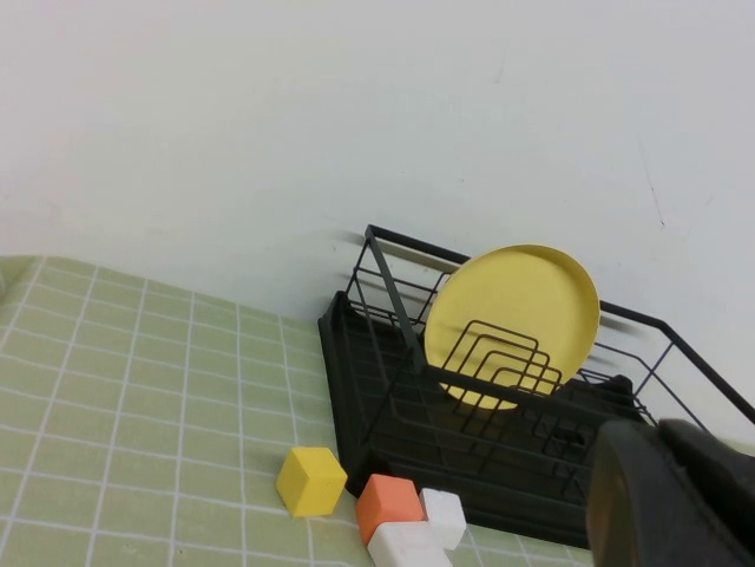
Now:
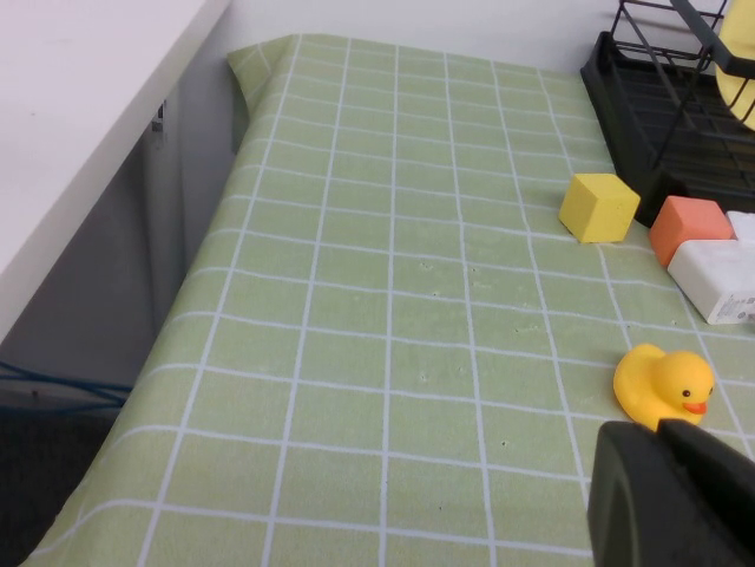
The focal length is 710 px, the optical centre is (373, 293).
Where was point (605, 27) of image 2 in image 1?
[341, 286]
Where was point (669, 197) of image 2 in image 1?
[373, 476]
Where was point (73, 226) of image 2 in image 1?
out of view
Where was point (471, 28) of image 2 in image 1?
[220, 274]
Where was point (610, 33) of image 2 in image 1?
[345, 293]
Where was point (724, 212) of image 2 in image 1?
[419, 490]
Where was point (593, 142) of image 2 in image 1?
[320, 399]
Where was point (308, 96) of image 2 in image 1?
[37, 331]
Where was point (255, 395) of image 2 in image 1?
out of view
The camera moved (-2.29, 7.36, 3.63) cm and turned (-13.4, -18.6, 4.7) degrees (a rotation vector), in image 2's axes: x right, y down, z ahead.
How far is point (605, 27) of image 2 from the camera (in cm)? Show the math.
In image 1: (341, 286)
Lens distortion: small
Corrected for the turn = (341, 286) rotated by (13.4, 18.6, -4.7) degrees = (573, 104)
Disparity in y = 104 - 27 = 77 px
Pixels from centre = 104 - 293 = -189 px
Depth = (focal length * move down - pixels from centre * move ahead) / disparity = (710 * 7.36 - (-189) * 3.63) / 77 = (5225.6 - (-686.07)) / 77 = 5911.67 / 77 = 76.8 cm
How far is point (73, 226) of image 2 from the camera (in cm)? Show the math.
In image 1: out of view, so can't triangulate
Depth by eye ≈ 46.4 cm
